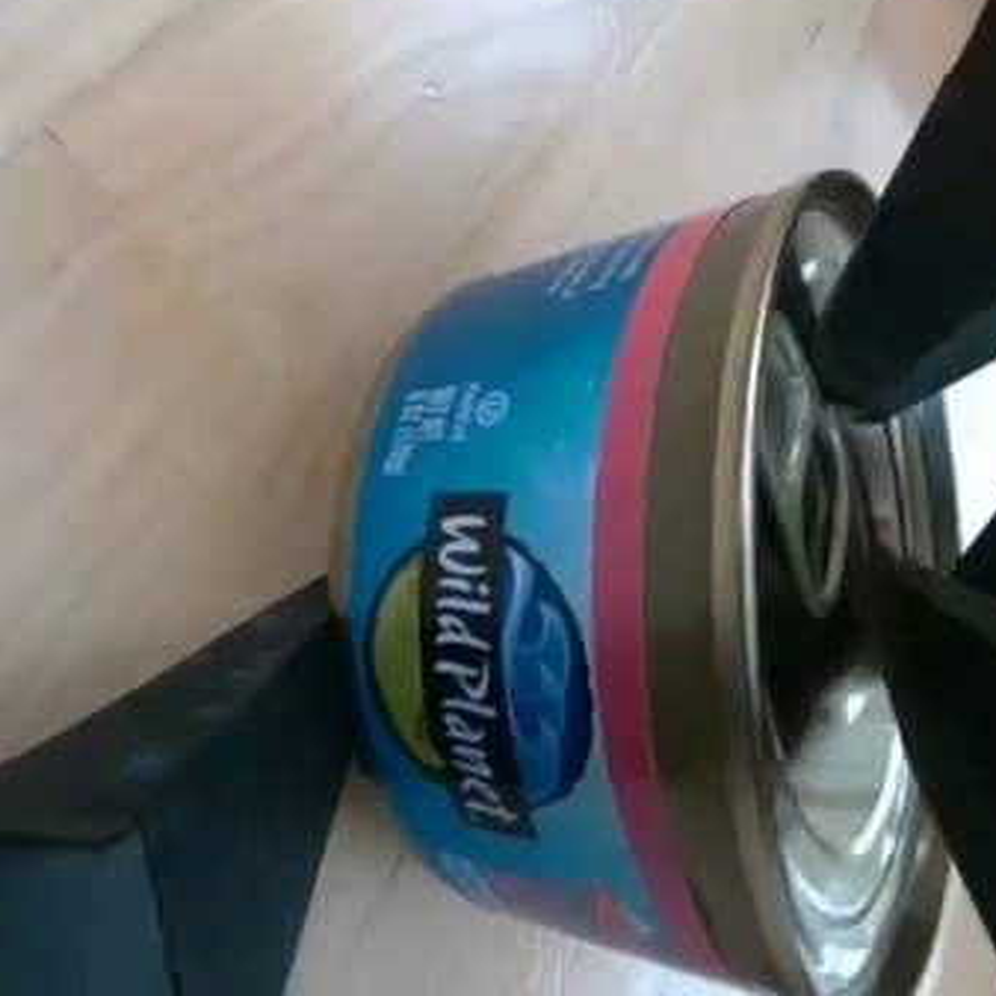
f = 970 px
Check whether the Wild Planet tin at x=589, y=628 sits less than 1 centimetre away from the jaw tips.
no
